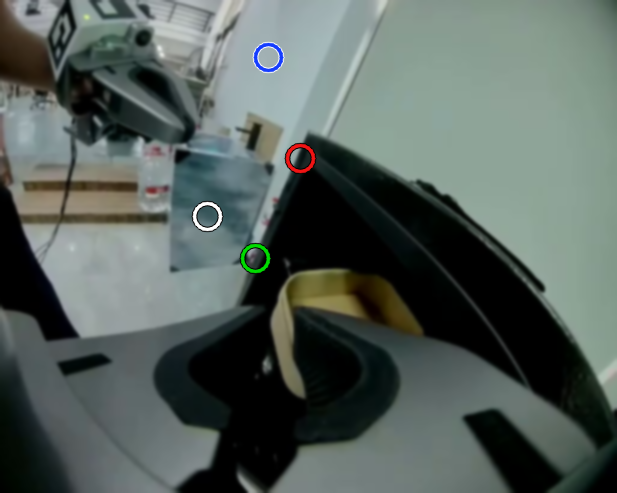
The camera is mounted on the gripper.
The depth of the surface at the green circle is 12 inches.
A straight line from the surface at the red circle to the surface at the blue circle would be 60 inches long.
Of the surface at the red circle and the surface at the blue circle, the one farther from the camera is the surface at the blue circle.
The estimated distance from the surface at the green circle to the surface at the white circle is 31 inches.
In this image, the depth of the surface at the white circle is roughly 35 inches.
